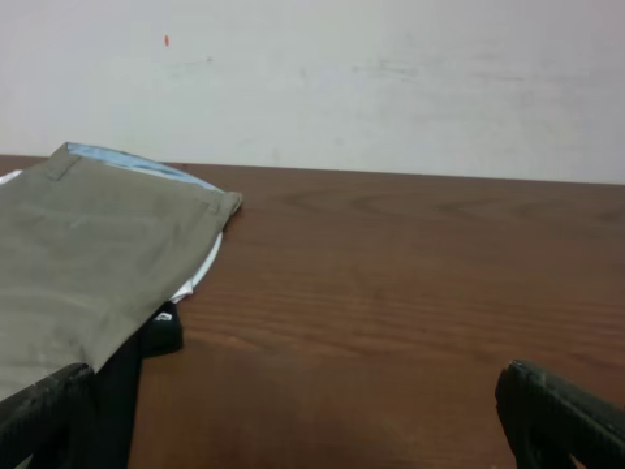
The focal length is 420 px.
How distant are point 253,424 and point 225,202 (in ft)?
0.912

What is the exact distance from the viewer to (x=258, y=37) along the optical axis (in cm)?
53.0

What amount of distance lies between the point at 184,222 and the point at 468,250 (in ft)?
0.973

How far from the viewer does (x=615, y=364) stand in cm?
32.6

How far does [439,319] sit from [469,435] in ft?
0.352

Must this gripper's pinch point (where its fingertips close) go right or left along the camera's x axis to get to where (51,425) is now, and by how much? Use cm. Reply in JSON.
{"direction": "left", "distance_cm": 4.5}

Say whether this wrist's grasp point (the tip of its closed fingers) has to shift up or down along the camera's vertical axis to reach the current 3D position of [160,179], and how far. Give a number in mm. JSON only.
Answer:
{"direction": "up", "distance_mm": 98}

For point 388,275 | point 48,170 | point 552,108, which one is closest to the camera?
point 388,275

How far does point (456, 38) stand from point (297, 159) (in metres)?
0.257

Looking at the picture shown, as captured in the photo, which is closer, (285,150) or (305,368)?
(305,368)

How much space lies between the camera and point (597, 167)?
0.616 meters

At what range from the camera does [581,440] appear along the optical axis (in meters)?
0.070

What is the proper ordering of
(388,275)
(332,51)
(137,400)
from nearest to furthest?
1. (137,400)
2. (388,275)
3. (332,51)

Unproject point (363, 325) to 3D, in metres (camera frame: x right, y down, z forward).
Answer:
(0.042, 0.074, 0.349)

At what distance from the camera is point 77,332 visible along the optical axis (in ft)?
0.894

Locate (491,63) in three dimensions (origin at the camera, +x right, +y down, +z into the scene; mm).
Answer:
(229, -219, 544)

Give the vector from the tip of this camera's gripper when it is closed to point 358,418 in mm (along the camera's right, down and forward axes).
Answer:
(34, 86, 179)

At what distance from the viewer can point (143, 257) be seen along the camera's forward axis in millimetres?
352

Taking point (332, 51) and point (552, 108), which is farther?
point (552, 108)

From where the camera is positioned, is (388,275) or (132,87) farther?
(132,87)

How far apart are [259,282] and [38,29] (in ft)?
1.481

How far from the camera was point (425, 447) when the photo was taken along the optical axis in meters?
0.260

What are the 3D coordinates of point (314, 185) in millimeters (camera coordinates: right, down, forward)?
(2, -66, 572)

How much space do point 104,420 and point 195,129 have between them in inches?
16.92

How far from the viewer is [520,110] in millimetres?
574

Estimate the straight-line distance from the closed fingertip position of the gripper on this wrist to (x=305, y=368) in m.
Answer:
0.222

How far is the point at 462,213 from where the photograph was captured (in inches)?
20.68
